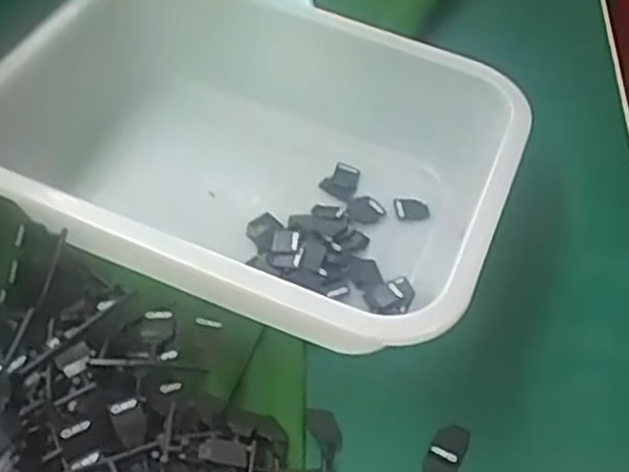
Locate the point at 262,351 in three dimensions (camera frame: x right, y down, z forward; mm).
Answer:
(-24, 53, 353)

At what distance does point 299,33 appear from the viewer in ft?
1.404

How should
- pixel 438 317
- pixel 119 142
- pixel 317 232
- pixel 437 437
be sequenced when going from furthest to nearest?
pixel 119 142
pixel 317 232
pixel 437 437
pixel 438 317

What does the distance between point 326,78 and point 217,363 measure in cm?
17.9

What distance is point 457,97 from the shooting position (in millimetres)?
413

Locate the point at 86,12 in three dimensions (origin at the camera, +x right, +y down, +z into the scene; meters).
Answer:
(-0.127, -0.124, 0.429)

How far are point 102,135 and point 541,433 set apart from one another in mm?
282

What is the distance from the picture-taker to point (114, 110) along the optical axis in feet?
1.436

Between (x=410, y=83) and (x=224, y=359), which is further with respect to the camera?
(x=410, y=83)

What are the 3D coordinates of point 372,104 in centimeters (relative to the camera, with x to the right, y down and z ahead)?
(3.3, -7.5, 43.9)

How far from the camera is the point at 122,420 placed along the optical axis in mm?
310

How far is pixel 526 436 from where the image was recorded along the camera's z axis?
1.114ft

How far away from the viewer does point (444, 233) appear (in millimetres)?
416

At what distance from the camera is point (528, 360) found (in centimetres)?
37.3

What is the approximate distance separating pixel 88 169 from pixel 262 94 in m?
0.108

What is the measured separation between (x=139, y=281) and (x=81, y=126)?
11.2 centimetres

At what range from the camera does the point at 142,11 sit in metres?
0.432

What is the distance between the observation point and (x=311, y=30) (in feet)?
1.397

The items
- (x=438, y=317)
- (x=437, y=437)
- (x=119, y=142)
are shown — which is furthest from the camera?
(x=119, y=142)

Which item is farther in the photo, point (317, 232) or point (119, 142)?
point (119, 142)

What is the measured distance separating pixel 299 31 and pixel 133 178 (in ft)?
0.407

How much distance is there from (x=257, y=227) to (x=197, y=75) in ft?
0.351

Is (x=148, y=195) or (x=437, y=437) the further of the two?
(x=148, y=195)
